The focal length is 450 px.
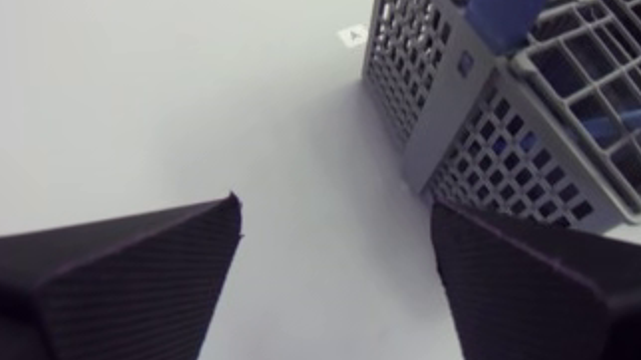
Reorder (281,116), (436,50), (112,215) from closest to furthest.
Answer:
(436,50) → (112,215) → (281,116)

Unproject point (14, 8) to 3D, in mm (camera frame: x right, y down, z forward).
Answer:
(-240, -118, 273)

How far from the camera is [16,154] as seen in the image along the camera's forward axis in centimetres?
23.0

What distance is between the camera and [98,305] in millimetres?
59

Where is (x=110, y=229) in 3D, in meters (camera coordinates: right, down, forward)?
(-0.037, 0.010, 0.073)

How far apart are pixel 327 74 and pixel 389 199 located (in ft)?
0.275

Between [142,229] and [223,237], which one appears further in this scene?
[223,237]

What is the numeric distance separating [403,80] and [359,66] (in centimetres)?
6.5

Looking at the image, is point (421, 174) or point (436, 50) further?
point (421, 174)

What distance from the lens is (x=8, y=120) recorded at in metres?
0.238

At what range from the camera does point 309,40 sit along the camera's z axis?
27.0 cm

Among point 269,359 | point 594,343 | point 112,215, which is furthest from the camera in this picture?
point 112,215

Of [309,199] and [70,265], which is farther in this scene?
[309,199]

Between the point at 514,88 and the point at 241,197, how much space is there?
0.480 ft

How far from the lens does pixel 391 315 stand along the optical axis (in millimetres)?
209

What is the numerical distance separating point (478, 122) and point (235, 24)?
0.178 m

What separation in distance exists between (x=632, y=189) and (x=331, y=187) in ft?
0.487

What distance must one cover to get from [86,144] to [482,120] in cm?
20.9

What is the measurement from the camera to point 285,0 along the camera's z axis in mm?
283

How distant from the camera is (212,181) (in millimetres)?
232

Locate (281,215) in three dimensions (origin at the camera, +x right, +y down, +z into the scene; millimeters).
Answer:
(-19, 18, 227)

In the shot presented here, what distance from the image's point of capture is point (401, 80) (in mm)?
207

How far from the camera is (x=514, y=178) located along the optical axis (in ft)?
0.477
